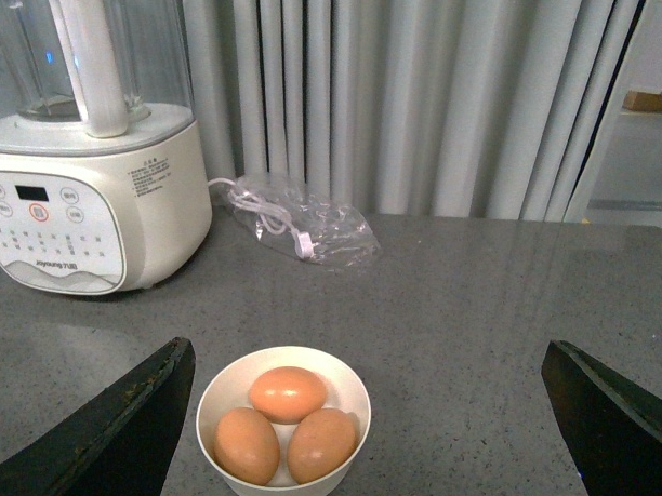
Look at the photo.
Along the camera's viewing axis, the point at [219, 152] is 641 mm out.
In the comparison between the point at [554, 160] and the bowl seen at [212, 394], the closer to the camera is the bowl seen at [212, 394].
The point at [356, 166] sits 661 mm from the camera.
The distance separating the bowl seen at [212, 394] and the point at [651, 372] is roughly 389 mm.
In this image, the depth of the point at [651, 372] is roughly 392 mm.
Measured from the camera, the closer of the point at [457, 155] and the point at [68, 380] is the point at [68, 380].
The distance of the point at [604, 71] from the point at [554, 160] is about 125 mm.
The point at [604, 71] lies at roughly 545 mm from the camera.
